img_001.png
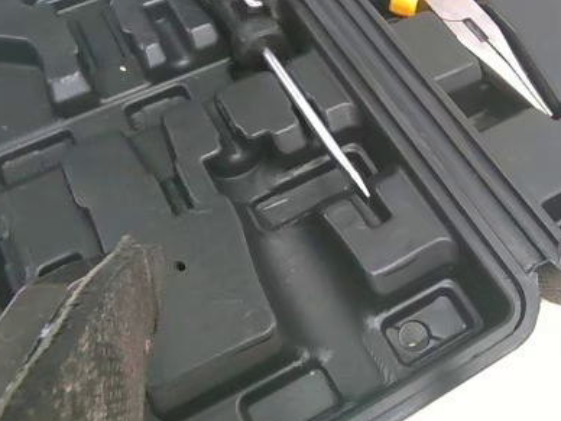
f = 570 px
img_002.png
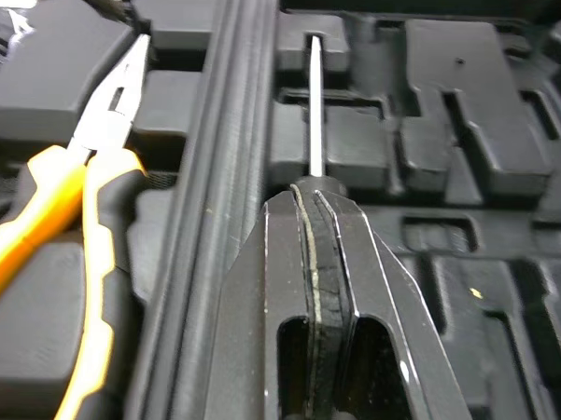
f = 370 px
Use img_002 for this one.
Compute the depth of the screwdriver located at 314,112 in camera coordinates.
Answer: 0.135 m
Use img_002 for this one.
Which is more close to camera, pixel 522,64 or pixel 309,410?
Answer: pixel 309,410
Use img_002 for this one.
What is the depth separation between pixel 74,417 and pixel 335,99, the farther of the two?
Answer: 0.077 m
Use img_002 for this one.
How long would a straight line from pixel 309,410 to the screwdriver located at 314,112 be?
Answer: 0.102 m
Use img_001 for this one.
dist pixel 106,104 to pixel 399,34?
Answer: 0.113 m
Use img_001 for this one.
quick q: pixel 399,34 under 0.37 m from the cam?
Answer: yep
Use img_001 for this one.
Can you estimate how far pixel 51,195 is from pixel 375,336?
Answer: 0.118 m
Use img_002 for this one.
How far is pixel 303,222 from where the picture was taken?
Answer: 0.073 m
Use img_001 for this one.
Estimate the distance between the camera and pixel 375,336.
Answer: 0.169 m
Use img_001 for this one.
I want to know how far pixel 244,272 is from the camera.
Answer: 0.170 m
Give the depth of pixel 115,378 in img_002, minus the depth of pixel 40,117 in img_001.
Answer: -0.133 m
